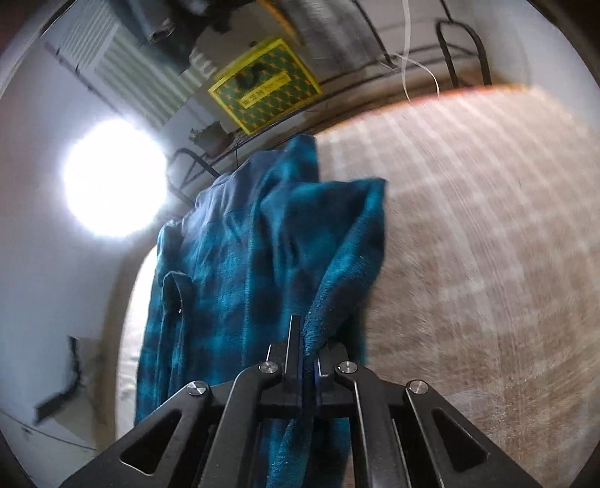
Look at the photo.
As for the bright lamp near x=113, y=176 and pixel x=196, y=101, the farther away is pixel x=196, y=101.
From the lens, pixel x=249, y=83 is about 67 centimetres away.
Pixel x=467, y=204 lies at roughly 17 centimetres from the camera.
